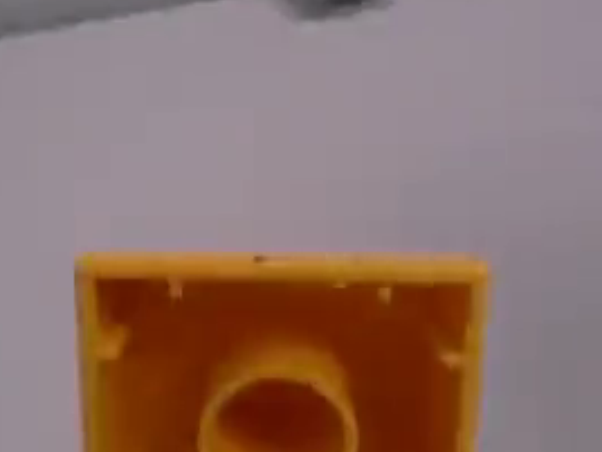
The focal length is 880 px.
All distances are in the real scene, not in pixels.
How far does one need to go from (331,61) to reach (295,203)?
4.29 inches

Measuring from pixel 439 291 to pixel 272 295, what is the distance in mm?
13

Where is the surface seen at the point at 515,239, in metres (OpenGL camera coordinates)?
(0.103, -0.007, -0.428)

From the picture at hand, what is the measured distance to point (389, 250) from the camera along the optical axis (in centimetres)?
40.8

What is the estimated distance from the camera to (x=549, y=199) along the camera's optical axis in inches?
17.81

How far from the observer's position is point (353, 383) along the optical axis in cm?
7.4

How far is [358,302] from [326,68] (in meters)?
0.421

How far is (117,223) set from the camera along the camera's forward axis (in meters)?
0.387

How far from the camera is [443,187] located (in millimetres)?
442

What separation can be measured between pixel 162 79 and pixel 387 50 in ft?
0.435

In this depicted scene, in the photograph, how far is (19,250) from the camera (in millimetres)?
367

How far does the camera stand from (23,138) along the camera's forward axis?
40.8cm

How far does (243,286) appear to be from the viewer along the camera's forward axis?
0.072 metres

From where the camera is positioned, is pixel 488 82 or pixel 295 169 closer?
pixel 295 169

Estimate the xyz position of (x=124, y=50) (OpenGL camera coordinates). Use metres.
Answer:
(-0.093, 0.092, -0.461)

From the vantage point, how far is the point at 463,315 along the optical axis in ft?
0.224

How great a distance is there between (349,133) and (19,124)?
16.3 centimetres

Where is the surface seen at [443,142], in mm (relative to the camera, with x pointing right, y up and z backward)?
(74, 43, -464)

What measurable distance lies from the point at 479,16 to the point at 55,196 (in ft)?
0.953
